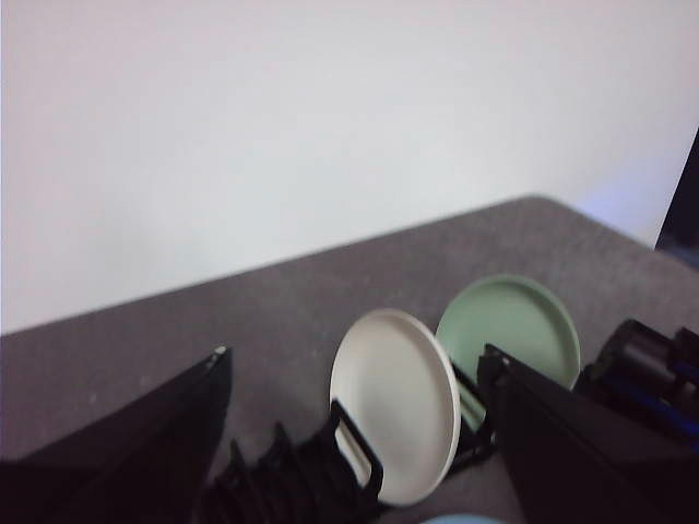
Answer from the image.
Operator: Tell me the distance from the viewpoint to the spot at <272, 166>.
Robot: The spot at <272, 166> sits 86.5 cm from the camera.
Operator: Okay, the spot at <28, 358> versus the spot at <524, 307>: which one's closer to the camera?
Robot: When the spot at <28, 358> and the spot at <524, 307> are compared by distance to the camera, the closer is the spot at <524, 307>.
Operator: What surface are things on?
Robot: They are on a dark grey-brown surface with a pale wall behind it.
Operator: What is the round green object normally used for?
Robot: Serving or eating food
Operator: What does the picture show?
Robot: A cream plate and a green plate stand upright in a black rack on a dark surface, with dark gripper fingers in the foreground and a pale wall behind.
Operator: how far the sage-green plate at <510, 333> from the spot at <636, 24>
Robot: Measured in 3D, the distance from the sage-green plate at <510, 333> to the spot at <636, 24> is 94.4 cm.
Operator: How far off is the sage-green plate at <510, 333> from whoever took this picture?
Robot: Along the camera's viewing axis, the sage-green plate at <510, 333> is 63.1 cm out.
